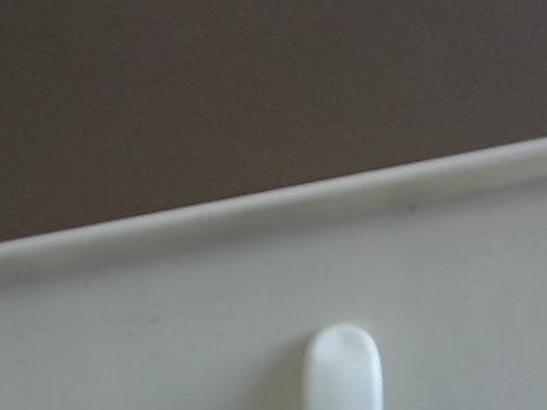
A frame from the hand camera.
> If I'm looking through this camera, how far away is the spot at (19, 314), in centimeters? Number only.
15.5
> If I'm looking through this camera, how far away is the spot at (243, 397), in centimeters? Number only.
15.0
> If I'm looking through this camera, how far away is the spot at (230, 390), in centimeters? Number only.
15.1
> If I'm looking through this camera, how far away is the spot at (201, 272), in centimeters? Number only.
15.2
